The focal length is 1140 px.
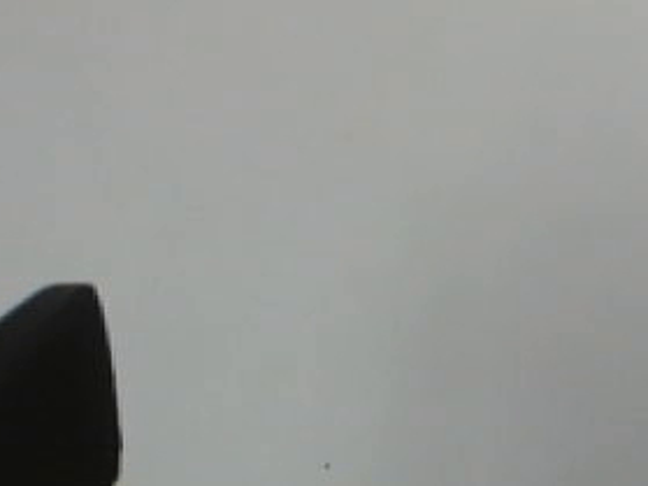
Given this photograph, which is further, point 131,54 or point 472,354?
point 131,54

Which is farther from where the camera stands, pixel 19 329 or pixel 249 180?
pixel 249 180

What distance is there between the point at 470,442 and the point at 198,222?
134 millimetres

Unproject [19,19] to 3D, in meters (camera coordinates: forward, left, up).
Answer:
(0.514, 0.131, 0.098)

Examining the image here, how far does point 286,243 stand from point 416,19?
0.400ft

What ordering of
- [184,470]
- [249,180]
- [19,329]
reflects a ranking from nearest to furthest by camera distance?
[19,329] → [184,470] → [249,180]

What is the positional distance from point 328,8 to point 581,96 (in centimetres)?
12.0

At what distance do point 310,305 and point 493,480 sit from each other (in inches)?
3.56

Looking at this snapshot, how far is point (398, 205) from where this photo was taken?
0.441 meters

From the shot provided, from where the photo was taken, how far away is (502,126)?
45.6 centimetres

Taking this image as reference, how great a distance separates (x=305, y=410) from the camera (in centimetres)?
40.2

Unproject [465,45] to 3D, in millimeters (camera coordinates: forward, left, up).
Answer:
(481, -60, 83)

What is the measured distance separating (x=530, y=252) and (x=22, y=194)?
196 millimetres

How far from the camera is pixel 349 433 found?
0.395 metres

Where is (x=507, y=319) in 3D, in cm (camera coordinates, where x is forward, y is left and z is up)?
(41.0, -6.5, -2.7)

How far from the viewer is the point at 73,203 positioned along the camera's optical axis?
0.458 metres

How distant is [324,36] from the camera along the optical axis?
1.613 ft

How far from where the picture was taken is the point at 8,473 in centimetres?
10.4

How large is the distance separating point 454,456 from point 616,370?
0.207ft

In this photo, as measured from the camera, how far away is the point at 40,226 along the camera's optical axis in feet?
1.488

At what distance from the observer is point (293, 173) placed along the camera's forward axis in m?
0.454

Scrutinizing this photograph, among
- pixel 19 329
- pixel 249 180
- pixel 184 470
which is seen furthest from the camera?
pixel 249 180

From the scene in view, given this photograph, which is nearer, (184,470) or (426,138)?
(184,470)
